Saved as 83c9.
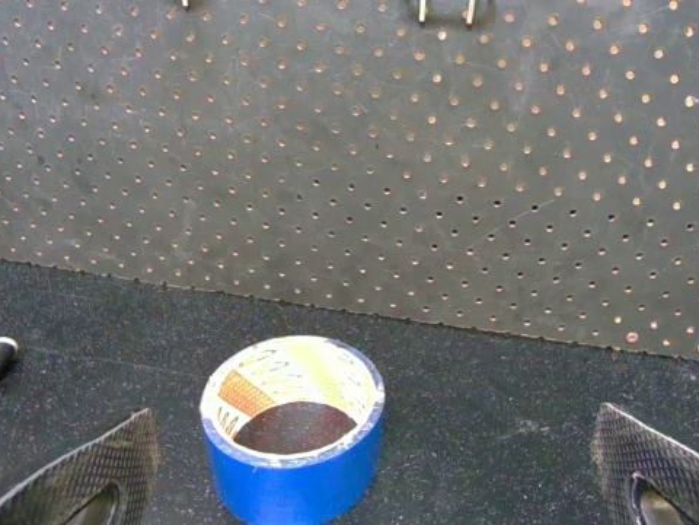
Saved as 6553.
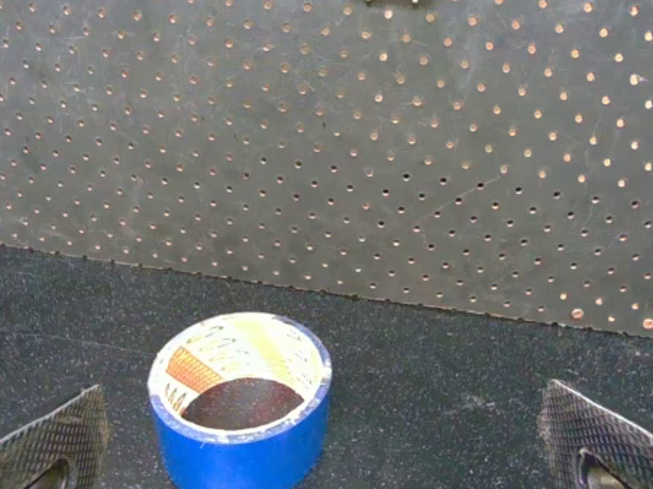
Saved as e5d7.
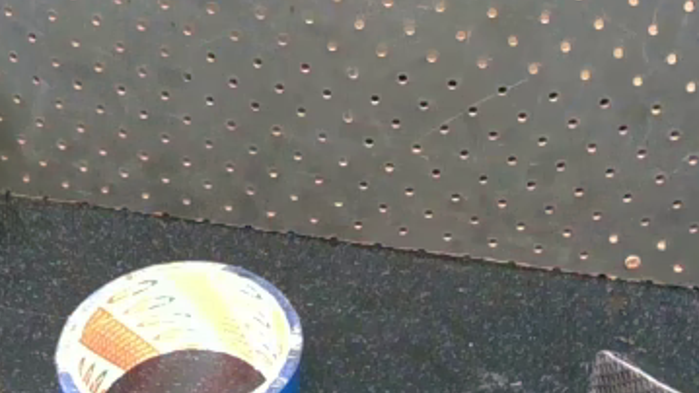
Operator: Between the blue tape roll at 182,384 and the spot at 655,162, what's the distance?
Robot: 0.257 m.
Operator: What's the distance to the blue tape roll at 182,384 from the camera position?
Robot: 0.278 m.
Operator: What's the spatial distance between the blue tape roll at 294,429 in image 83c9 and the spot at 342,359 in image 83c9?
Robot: 0.052 m.
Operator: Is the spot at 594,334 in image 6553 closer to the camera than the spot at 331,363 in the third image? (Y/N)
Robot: N.
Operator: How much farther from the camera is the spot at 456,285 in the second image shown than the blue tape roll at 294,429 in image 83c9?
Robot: 0.075 m.
